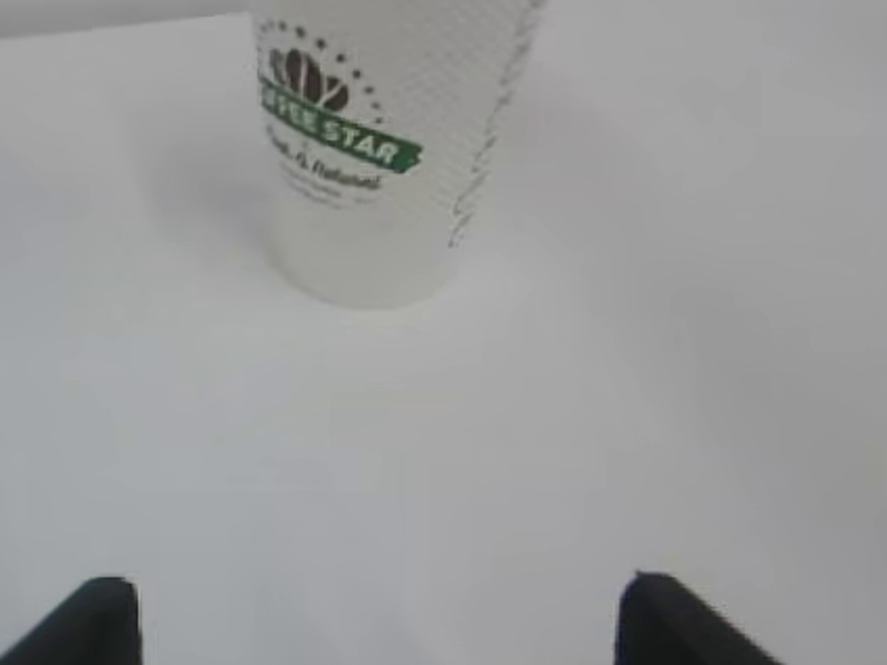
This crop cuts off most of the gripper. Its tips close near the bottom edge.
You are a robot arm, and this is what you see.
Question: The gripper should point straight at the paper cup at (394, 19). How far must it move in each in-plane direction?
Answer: 0.2 inches right; 2.6 inches up

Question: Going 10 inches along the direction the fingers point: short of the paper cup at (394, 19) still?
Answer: no

